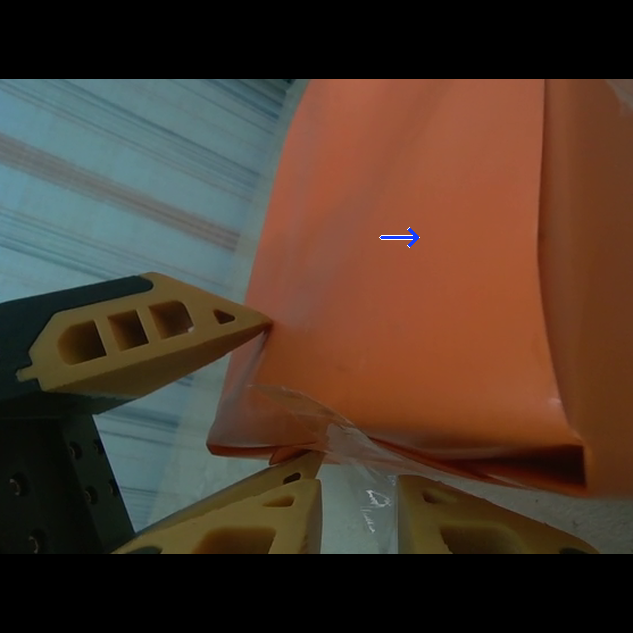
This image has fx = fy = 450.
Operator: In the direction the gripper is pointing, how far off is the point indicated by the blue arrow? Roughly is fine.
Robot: 10 millimeters
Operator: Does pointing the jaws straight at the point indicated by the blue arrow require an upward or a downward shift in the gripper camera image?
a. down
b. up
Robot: b.
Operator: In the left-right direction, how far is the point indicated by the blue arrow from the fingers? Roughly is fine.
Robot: 10 millimeters right
